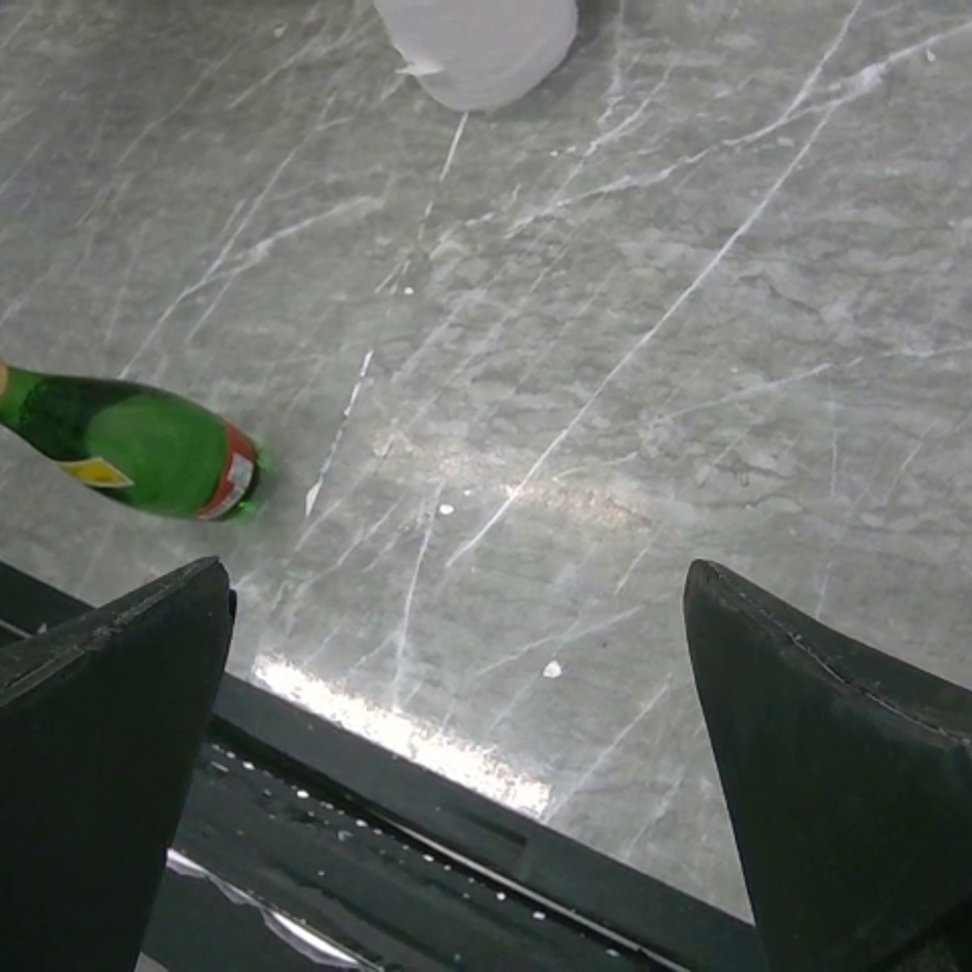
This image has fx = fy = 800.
[request] From the viewpoint of someone standing in front of the camera but facing toward the lens, on which side, right or left, does the bottle seen at 150,450 sit relative to the plain white roll?
[reply] right
[request] If a tool sits on the right side of the bottle seen at 150,450 in the camera's view and pushes it sideways, will the bottle seen at 150,450 move away from the gripper?
[reply] yes
[request] Calling sorted(objects, key=lambda o: o.y) on pixel coordinates with y pointing down, which is last, the plain white roll or the bottle seen at 150,450?
[reply] the bottle
